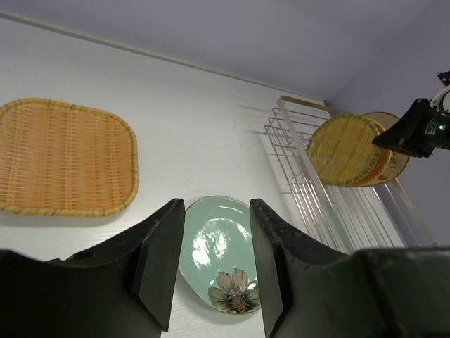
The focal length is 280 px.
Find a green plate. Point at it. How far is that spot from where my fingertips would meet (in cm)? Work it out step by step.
Where the fingertips would meet: at (216, 203), depth ≈ 14.9 cm
Green plate: at (218, 267), depth ≈ 43.3 cm
Ahead = object depth - fingertip depth = 43.3 - 14.9 = 28.4 cm
Right of the fingertips ≈ -0.8 cm
Down from the fingertips ≈ 13.3 cm
Straight-line distance = sqrt(ahead^2 + right^2 + down^2) = sqrt(28.4^2 + (-0.8)^2 + 13.3^2) = 31.4 cm
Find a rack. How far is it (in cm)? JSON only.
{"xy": [350, 220], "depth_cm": 68.4}
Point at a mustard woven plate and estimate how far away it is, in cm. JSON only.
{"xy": [69, 155], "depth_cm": 39.5}
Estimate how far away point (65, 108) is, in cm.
43.3
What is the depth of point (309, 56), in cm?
83.9
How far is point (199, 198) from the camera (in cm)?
49.5
